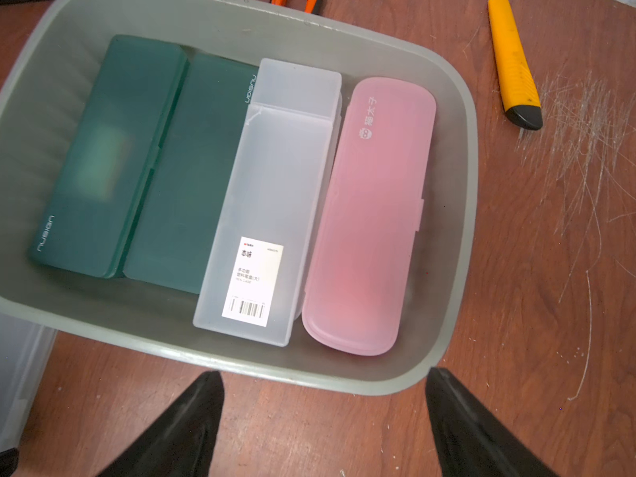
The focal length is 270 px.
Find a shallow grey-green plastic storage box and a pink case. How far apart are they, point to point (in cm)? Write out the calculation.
Shallow grey-green plastic storage box: at (130, 313), depth ≈ 19.9 cm
Pink case: at (375, 202), depth ≈ 21.9 cm
Gap in the image plane ≈ 20.1 cm
Depth gap = 21.9 − 19.9 = 2.0 cm
Straight-line distance = √(gap in the image plane² + depth gap²) = √(20.1² + 2.0²) = 20.2 cm
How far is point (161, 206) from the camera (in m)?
0.22
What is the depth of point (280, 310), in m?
0.20
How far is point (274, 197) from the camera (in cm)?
21.2
